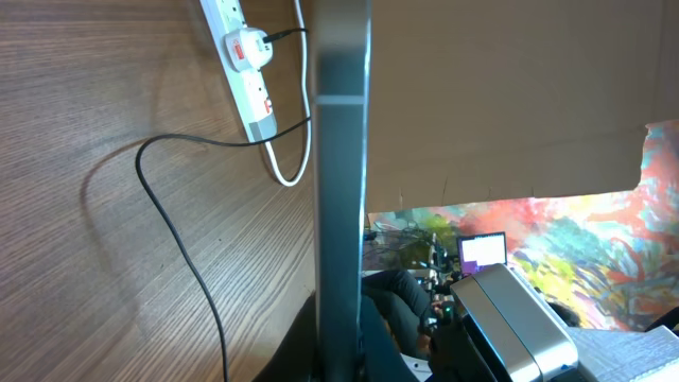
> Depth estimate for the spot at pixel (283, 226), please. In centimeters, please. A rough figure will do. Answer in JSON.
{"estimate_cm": 58}
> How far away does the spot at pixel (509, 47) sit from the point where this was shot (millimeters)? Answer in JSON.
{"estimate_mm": 707}
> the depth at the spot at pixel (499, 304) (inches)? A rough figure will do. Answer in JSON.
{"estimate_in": 5}
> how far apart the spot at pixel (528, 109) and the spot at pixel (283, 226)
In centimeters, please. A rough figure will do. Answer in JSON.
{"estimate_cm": 59}
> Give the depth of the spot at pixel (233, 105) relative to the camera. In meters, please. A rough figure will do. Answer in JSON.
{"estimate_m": 0.48}
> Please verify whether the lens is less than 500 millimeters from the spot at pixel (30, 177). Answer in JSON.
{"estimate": true}
